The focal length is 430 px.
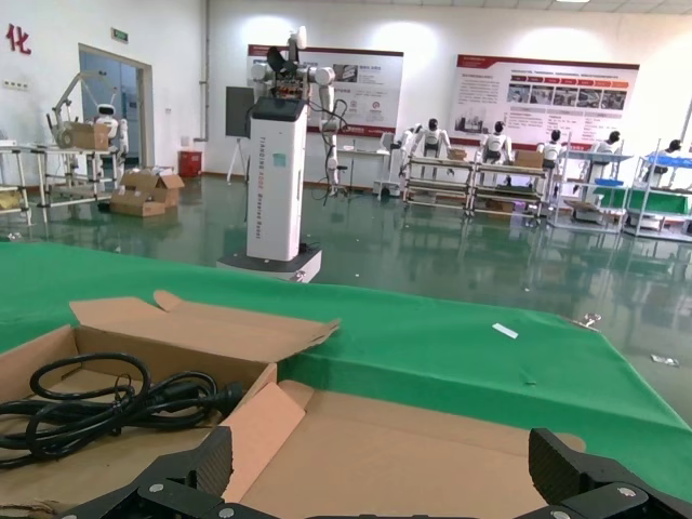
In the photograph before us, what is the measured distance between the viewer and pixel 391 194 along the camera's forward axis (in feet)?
21.20

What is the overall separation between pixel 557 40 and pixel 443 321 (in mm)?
6644

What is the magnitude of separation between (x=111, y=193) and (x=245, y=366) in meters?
5.36

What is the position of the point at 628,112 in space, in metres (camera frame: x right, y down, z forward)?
(3.916, -2.085, 5.851)

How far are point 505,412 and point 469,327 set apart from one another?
0.22 meters

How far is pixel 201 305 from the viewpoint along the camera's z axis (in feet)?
2.28

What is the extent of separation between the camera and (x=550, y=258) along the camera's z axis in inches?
162.39

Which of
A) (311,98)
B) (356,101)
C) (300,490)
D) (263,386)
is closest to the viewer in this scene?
(300,490)

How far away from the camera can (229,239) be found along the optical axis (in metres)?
4.10

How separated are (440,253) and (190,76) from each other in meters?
5.13

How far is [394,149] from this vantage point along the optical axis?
20.791 feet

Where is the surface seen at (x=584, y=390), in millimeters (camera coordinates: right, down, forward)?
(285, 155, 507)

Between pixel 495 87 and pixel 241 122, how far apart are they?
3.85m

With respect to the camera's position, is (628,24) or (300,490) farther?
(628,24)

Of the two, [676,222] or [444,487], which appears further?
[676,222]

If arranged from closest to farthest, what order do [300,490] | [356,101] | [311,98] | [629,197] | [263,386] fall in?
[300,490] < [263,386] < [311,98] < [629,197] < [356,101]

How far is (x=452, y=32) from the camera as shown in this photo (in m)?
6.07

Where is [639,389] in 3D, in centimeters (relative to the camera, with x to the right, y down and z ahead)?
(35.8, 15.7, 51.6)

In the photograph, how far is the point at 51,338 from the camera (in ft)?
1.51

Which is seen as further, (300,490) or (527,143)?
(527,143)

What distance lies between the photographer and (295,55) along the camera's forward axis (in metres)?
2.53

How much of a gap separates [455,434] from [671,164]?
19.409 feet

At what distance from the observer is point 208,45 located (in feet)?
22.07
